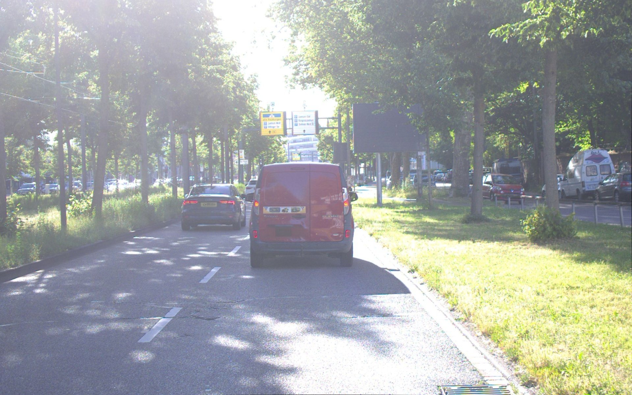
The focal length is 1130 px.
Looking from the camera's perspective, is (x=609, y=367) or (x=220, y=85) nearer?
(x=609, y=367)

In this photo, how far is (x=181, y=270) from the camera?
62.0ft

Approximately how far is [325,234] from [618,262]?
14.9ft

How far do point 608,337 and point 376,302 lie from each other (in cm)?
454

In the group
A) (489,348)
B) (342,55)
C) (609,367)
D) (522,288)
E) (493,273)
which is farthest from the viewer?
(342,55)

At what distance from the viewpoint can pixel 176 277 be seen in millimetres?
17562

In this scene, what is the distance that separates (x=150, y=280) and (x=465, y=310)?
241 inches

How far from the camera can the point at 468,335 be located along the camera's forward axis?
1116 centimetres

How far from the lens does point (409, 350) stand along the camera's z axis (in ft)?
33.2

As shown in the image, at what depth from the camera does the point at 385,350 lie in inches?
400

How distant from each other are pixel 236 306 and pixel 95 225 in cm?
1511

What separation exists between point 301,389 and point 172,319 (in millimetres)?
4219

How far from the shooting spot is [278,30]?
184 ft

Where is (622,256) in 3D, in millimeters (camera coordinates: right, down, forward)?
(4962, 1011, 18151)

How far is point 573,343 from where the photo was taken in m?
9.47

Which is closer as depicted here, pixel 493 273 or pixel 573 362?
pixel 573 362

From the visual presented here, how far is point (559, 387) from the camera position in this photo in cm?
777

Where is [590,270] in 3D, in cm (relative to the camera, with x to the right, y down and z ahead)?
(388, 108, 1585)

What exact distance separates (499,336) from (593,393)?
281cm

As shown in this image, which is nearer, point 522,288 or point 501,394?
point 501,394

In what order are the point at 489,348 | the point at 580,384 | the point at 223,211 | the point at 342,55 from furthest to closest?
1. the point at 342,55
2. the point at 223,211
3. the point at 489,348
4. the point at 580,384

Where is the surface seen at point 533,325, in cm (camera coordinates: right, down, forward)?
(206, 122, 1055)

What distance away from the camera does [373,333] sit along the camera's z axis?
11371 mm
